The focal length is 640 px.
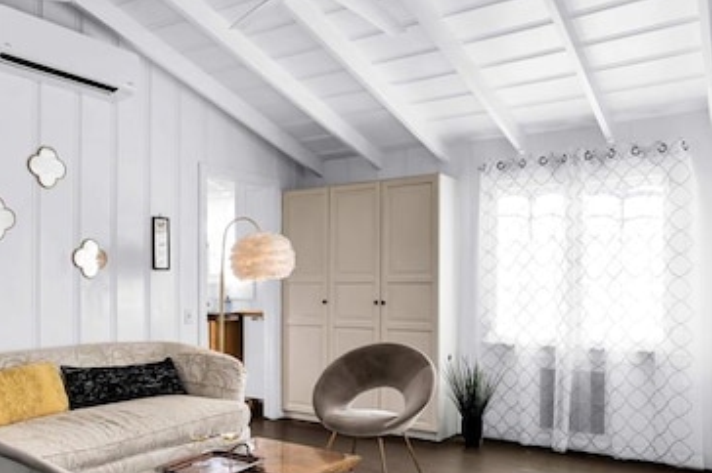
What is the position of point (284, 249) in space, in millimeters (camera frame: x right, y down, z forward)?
(-528, 99, 4668)

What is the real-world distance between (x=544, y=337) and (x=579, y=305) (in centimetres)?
37

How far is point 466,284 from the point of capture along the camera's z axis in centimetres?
562

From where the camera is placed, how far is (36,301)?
3.92 m

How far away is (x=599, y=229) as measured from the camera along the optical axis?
5.07m

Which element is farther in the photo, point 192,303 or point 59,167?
point 192,303

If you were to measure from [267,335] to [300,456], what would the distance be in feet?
9.66

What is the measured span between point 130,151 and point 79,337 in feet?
4.57

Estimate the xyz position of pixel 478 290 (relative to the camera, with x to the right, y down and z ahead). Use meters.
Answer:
(1.01, 0.47, 5.53)

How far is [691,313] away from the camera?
15.7ft

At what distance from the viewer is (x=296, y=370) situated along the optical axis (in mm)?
5831

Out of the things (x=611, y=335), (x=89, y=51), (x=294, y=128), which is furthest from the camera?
(x=294, y=128)

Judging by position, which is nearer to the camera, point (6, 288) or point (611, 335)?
point (6, 288)

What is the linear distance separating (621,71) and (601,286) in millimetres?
1548

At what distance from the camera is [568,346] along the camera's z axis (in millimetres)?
5068

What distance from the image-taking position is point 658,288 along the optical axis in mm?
4854

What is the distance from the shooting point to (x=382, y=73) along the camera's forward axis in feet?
15.7

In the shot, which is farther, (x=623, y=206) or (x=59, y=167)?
(x=623, y=206)

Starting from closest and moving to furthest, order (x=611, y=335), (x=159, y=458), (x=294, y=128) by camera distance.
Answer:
(x=159, y=458) → (x=611, y=335) → (x=294, y=128)

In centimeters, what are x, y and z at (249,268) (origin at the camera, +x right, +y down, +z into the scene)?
(-77, 24, 458)

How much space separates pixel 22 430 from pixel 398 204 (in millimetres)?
3426

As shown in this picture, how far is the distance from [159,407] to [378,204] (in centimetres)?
264

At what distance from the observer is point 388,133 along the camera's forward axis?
5.77 metres
